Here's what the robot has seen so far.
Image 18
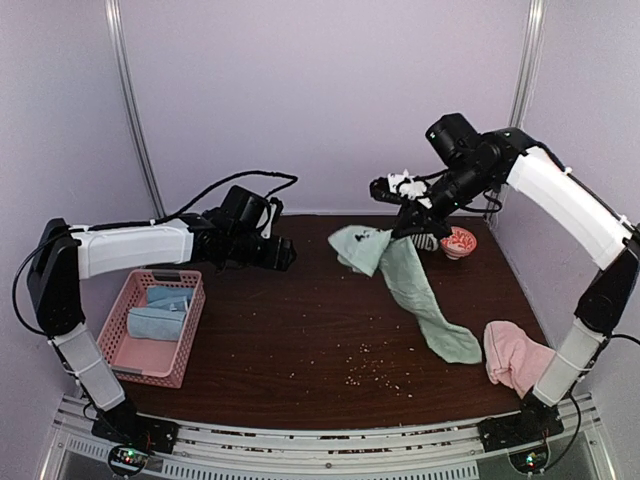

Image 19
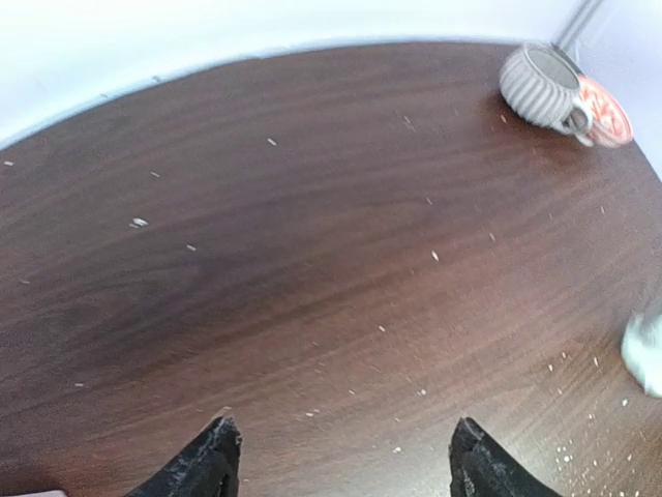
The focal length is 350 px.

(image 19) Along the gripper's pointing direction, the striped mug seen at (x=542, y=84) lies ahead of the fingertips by 30.8 centimetres.
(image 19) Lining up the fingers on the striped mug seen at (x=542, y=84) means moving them 22.6 centimetres right and 13.8 centimetres up.
